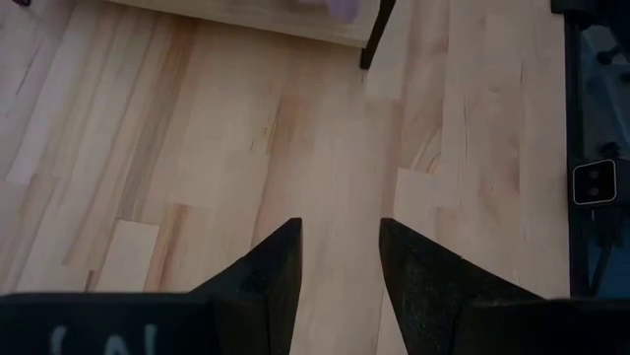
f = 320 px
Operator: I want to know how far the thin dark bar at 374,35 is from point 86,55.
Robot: around 318 mm
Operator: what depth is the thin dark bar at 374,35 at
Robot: around 315 mm
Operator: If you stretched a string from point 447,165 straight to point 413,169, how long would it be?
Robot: around 39 mm
